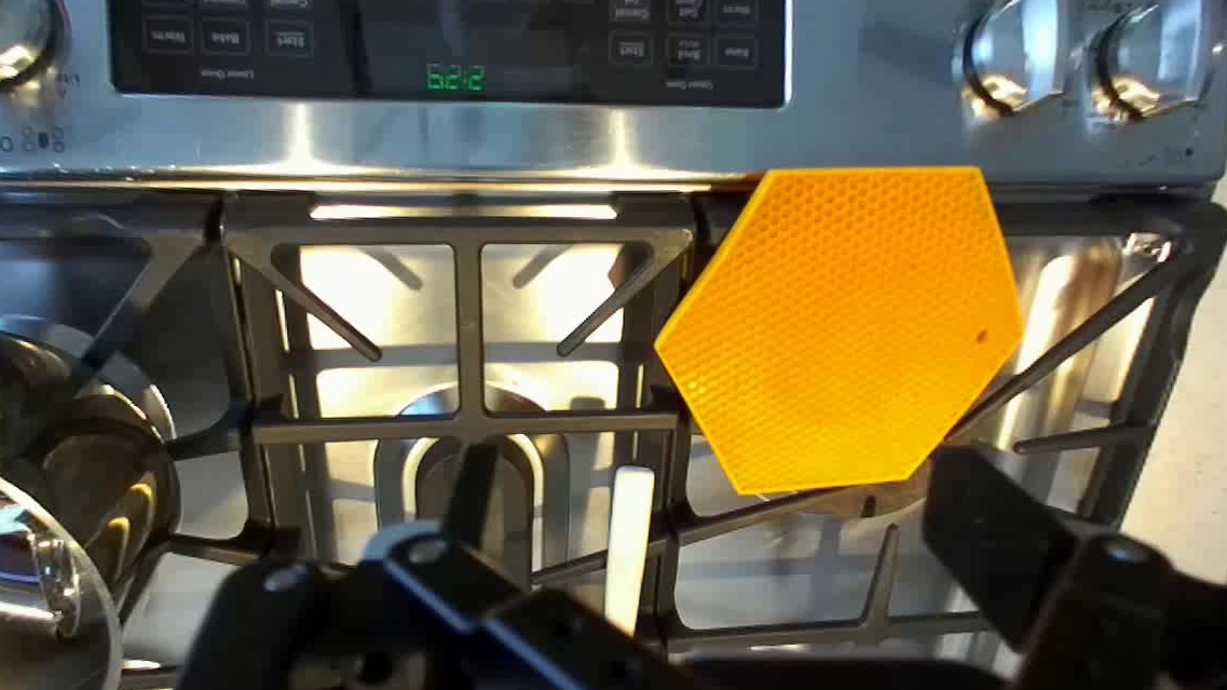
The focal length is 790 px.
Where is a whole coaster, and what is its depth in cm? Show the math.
Pixel: (847, 329)
Endpoints: (654, 344), (1021, 309)
Size in the image = √((1021 − 654)² + (344 − 309)²) = 369 px
Physical size ≈ 18.3 cm
Distance from the camera = focal length × physical size ÷ size in the image = 790 × 18.3 ÷ 369 = 39.2 cm
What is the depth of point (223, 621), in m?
0.10
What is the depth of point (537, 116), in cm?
35.2
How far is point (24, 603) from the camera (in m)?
0.38
